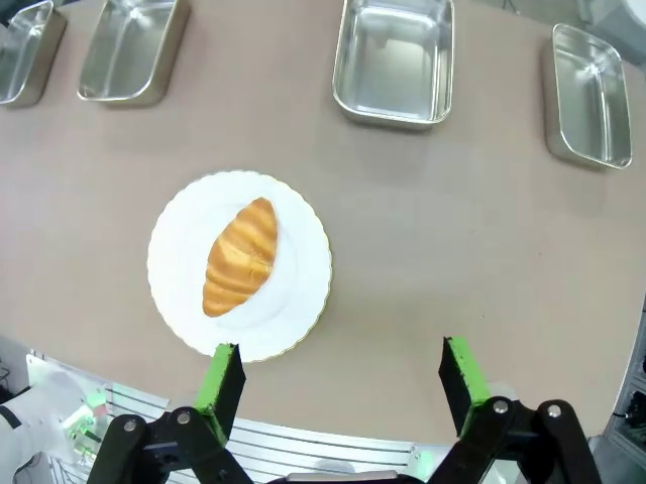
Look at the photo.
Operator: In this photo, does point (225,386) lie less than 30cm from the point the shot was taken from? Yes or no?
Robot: Yes.
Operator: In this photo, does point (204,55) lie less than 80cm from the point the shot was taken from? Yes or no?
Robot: Yes.
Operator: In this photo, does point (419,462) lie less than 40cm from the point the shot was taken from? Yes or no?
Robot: No.
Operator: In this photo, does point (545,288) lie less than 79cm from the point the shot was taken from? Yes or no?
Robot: Yes.
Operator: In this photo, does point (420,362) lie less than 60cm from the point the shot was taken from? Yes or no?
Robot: Yes.
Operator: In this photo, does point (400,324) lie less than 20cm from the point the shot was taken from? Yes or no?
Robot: No.
